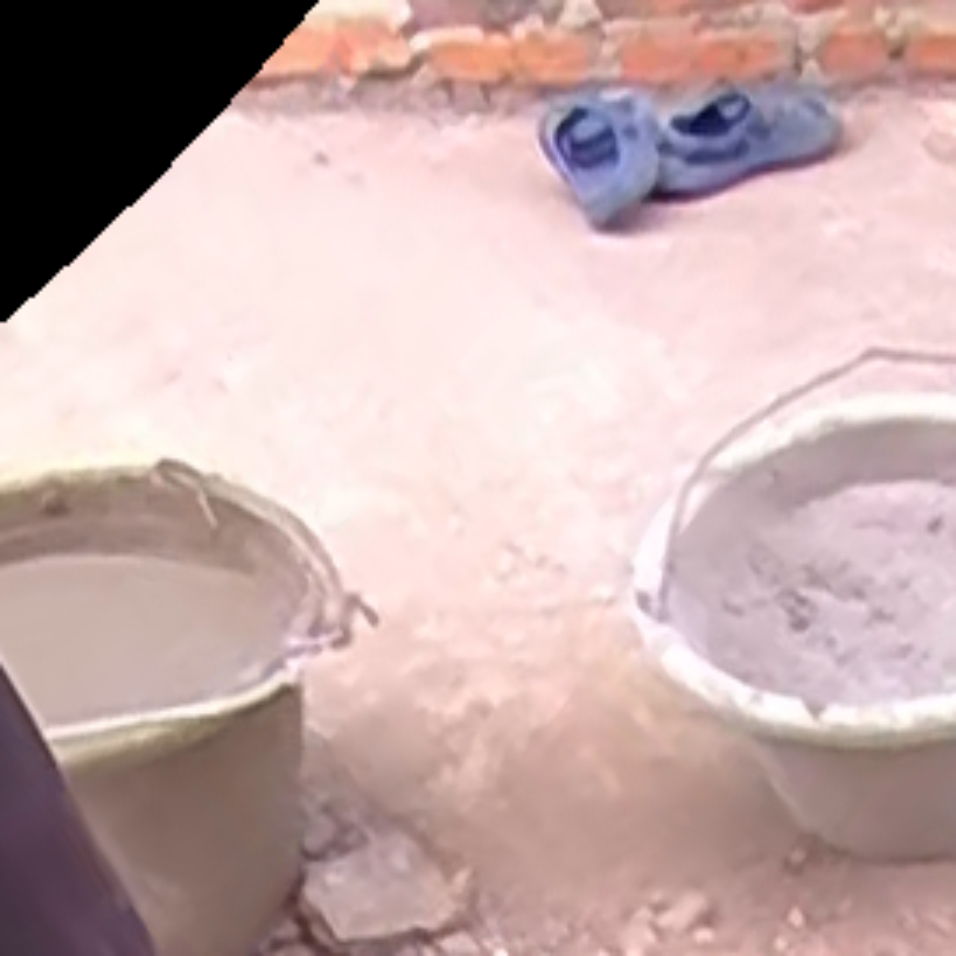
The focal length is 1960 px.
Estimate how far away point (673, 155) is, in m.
1.670
